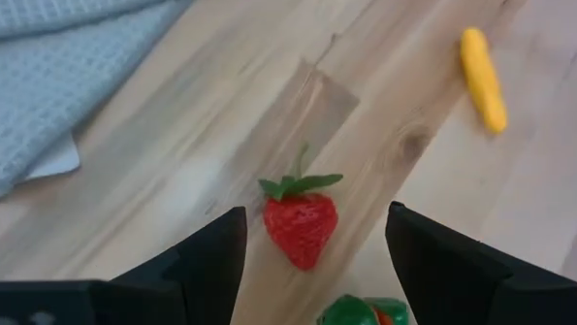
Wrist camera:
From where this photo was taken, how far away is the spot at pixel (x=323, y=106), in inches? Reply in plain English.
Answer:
Depth: 6.8in.
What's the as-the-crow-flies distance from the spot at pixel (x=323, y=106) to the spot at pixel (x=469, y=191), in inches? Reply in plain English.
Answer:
Roughly 3.5in in a straight line.
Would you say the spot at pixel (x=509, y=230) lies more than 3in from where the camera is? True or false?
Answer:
True.
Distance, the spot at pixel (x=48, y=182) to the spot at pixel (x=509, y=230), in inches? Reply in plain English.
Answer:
Around 9.0in.
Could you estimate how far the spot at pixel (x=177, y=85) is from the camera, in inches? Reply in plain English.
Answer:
Roughly 6.6in from the viewpoint.
